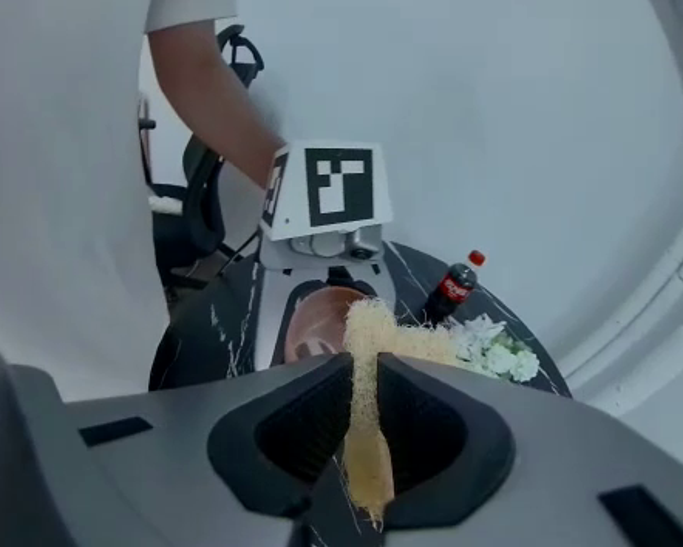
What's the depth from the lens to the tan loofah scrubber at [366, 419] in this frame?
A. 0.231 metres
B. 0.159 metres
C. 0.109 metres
C
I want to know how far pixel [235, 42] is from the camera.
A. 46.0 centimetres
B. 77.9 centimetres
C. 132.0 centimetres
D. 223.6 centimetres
A
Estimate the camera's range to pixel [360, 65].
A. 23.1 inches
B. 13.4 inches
A
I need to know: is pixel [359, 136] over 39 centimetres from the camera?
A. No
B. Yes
B
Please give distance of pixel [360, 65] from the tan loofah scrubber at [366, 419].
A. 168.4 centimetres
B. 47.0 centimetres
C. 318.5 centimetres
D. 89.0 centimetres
D
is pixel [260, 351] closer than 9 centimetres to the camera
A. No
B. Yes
A
